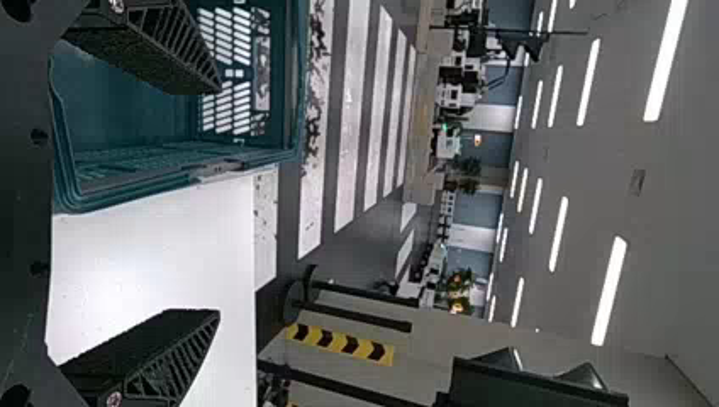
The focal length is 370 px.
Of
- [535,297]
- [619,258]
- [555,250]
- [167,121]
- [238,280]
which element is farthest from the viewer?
[535,297]

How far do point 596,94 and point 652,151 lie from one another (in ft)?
7.347

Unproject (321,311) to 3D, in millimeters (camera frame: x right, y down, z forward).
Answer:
(-267, 764, 2564)

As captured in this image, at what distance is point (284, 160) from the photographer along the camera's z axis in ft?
1.434

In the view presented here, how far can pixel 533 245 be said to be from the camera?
7.972m

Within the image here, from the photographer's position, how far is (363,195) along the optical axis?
4.206 metres

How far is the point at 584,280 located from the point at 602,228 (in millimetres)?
755

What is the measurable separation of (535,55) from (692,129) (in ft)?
11.254

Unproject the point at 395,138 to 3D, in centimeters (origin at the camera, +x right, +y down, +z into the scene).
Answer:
(54.0, -94.8, 548.2)

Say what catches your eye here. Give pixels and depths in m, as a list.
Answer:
- crate (178,173): 0.286 m

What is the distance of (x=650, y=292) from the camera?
3.020 metres

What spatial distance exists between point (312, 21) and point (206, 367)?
232.8 centimetres

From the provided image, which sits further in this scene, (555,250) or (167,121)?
(555,250)

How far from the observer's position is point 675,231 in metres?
2.796

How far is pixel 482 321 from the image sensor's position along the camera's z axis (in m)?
3.033

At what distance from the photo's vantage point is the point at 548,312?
5.921 meters

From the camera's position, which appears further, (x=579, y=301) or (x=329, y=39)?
(x=579, y=301)

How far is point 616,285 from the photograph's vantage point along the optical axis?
365.8 cm
